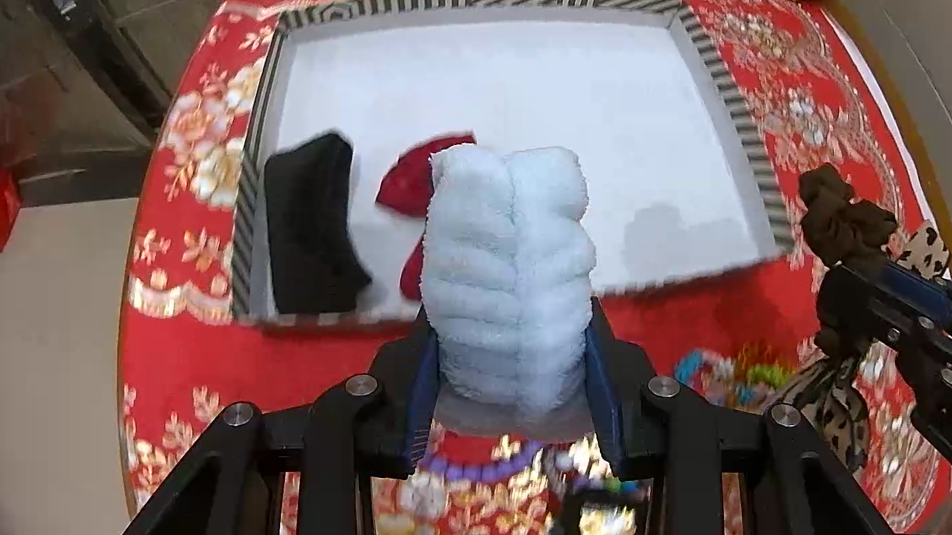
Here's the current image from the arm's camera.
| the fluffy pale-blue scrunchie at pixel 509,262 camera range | 3.9 in. |
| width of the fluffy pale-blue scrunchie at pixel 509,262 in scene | 1.7 in. |
